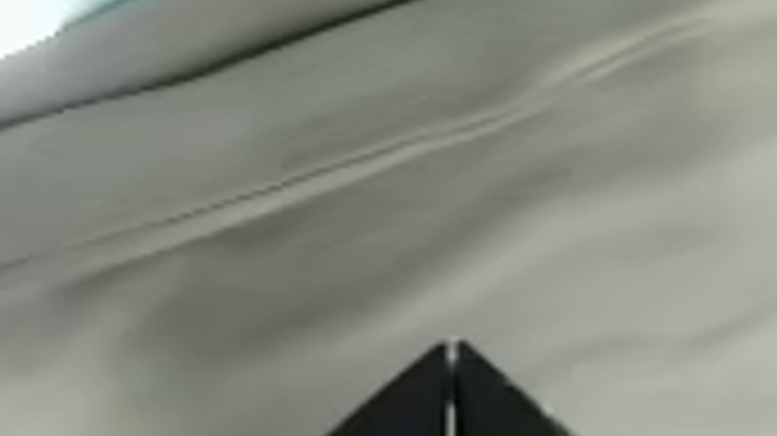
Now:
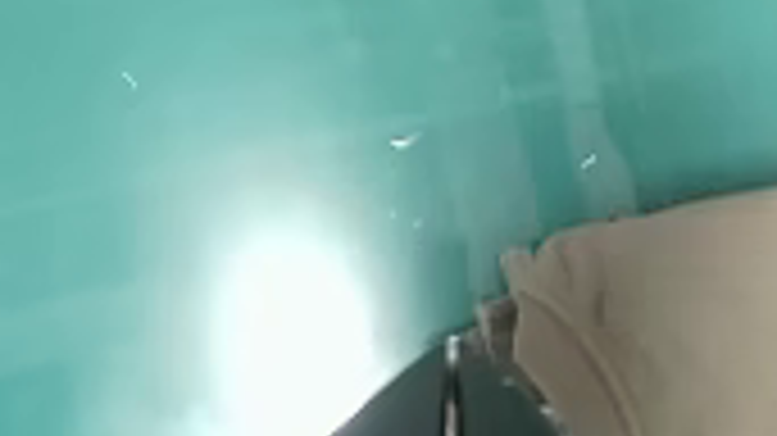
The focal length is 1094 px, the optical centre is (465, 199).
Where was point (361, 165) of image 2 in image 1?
out of view
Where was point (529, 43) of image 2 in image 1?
out of view
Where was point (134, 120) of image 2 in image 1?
out of view
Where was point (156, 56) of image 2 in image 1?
out of view
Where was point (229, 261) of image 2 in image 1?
out of view
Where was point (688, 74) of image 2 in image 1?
out of view
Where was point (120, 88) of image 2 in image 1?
out of view
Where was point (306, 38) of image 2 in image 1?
out of view
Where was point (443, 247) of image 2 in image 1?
out of view
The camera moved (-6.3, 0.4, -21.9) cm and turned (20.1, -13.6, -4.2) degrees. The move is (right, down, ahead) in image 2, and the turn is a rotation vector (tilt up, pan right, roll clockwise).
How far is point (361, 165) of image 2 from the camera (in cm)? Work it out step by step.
Same point in image 1: out of view, so can't triangulate
Depth by eye ≈ 46.9 cm
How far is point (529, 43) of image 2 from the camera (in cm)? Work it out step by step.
Same point in image 1: out of view, so can't triangulate
Depth by eye ≈ 47.7 cm
